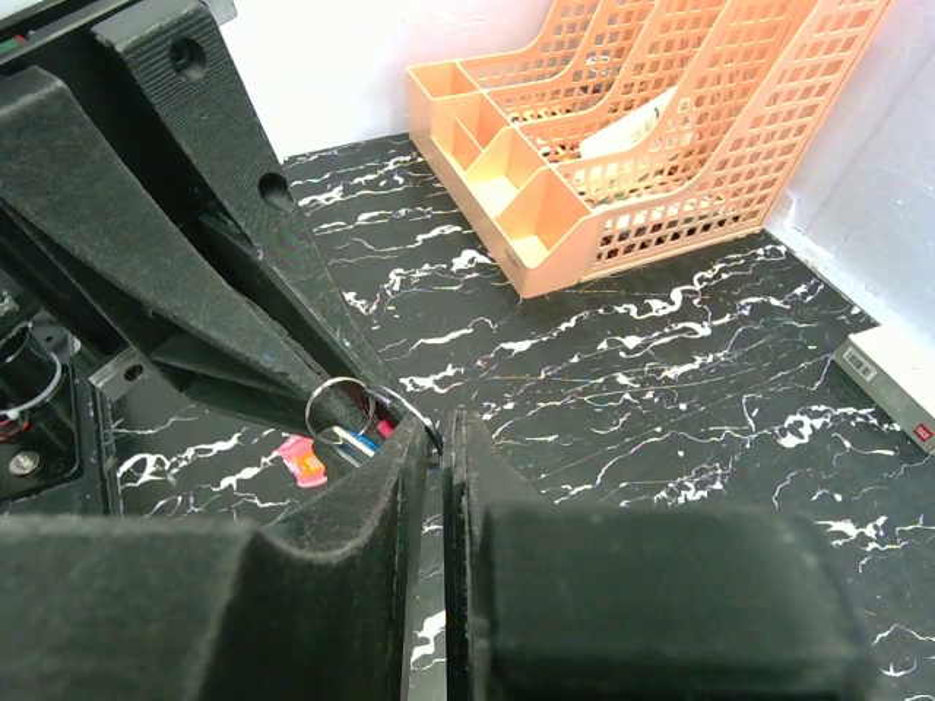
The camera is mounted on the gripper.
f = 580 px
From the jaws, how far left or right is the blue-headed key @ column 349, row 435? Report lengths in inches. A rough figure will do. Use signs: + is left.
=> 1
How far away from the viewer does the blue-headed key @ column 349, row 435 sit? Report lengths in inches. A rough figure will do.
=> 6
